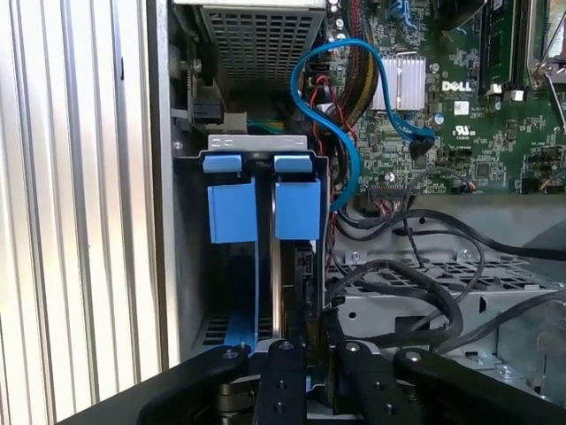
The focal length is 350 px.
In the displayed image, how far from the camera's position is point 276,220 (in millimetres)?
161

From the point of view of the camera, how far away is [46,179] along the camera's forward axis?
0.293 m

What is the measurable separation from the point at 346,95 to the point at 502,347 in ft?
0.652

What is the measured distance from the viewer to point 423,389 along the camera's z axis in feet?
0.303

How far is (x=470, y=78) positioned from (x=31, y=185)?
38.4 cm

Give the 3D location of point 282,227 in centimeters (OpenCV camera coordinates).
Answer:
(0.0, 0.5, 16.1)

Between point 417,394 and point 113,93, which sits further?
point 113,93

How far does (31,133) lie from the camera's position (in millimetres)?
289

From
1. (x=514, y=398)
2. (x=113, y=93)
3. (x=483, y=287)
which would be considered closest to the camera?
(x=514, y=398)

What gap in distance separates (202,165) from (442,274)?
0.214m

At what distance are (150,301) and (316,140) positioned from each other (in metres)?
0.203

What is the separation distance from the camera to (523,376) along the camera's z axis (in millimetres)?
211

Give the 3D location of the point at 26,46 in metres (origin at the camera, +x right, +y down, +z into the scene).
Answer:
(-0.209, -0.139, 0.283)

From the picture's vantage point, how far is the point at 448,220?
31.9 cm

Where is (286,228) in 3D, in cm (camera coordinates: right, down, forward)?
(0.2, 0.5, 16.1)

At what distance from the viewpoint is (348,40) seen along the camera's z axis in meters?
0.177

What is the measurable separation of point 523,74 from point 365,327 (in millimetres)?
255

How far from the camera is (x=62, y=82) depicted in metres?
0.288

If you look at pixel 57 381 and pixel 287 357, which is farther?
pixel 57 381

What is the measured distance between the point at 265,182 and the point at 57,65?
23.7 centimetres

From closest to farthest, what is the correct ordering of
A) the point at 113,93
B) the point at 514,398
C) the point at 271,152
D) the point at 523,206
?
the point at 514,398
the point at 271,152
the point at 113,93
the point at 523,206

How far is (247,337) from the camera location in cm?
20.9

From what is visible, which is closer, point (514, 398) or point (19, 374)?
point (514, 398)
